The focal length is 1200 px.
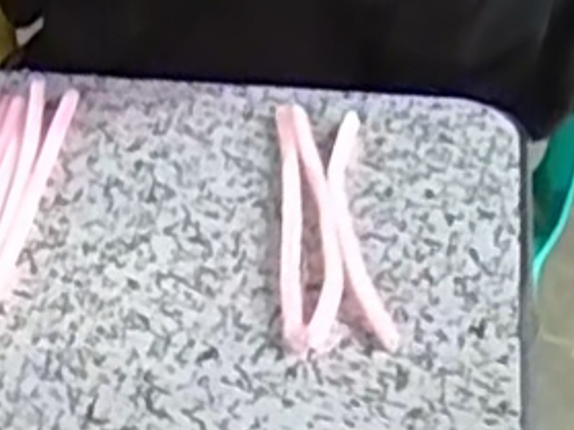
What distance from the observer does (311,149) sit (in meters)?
0.511

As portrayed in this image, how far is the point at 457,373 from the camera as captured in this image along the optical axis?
0.416 meters

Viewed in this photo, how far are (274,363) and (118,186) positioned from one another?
0.399 ft

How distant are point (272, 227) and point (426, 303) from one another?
71 mm

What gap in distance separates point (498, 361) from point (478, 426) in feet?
0.108

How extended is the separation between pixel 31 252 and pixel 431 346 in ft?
0.521

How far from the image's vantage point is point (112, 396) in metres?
0.407

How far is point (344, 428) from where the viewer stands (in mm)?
398

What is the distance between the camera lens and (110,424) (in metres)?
0.397

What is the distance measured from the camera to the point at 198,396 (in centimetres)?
40.9

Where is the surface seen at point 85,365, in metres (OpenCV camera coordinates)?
(-0.071, 0.053, 0.419)

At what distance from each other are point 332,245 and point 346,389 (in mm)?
72

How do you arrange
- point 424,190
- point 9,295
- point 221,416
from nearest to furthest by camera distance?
point 221,416 < point 9,295 < point 424,190

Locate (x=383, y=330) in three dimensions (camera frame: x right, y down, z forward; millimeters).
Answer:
(34, 41, 430)

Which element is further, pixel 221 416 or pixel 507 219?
pixel 507 219

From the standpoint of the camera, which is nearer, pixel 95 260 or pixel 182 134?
pixel 95 260

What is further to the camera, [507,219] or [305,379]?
[507,219]

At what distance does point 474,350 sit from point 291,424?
0.238 feet

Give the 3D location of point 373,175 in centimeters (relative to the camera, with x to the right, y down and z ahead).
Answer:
(3.6, -1.6, 50.6)

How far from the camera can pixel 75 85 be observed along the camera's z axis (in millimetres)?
557

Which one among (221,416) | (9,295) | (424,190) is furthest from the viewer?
(424,190)

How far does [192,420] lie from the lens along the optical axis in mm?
400

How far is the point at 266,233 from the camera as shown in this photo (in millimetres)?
475
